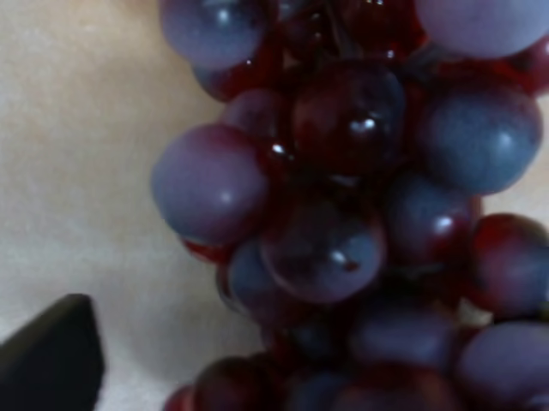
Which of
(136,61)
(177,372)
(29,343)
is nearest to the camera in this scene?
(29,343)

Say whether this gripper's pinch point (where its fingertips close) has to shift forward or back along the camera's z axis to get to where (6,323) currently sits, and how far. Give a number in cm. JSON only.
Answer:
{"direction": "forward", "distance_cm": 2.1}

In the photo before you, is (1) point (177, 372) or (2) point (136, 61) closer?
(2) point (136, 61)

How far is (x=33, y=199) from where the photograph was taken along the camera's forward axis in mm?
131

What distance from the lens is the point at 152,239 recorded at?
12.9 cm

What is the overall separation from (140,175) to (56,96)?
2.6 centimetres

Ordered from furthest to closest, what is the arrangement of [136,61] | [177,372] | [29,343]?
[177,372] > [136,61] > [29,343]

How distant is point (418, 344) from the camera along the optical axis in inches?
3.81

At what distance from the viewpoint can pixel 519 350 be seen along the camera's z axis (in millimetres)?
88

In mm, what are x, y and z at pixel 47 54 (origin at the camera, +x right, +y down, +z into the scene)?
(-52, -35, 120)

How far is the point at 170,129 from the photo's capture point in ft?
0.400

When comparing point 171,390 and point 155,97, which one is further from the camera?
point 171,390

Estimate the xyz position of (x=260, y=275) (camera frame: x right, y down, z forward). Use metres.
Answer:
(-0.003, 0.014, 0.103)

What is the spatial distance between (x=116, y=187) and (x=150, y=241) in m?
0.015

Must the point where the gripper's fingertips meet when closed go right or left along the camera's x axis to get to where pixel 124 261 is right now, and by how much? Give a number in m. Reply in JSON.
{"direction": "left", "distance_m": 0.042}

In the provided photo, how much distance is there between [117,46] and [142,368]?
82mm

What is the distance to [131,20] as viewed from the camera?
116 millimetres

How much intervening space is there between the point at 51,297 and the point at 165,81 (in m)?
0.065

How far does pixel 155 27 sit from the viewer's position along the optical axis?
0.117m

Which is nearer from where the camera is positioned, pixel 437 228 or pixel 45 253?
pixel 437 228

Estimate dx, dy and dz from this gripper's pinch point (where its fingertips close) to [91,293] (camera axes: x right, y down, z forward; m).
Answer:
(-0.051, -0.006, 0.016)

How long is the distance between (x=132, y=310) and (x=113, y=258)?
14 mm

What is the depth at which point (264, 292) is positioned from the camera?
10.4 centimetres

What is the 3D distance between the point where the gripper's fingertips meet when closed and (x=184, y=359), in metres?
0.035

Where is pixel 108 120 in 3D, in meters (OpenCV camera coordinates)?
(-0.039, -0.020, 0.123)

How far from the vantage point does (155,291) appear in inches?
5.23

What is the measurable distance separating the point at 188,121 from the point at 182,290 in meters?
0.043
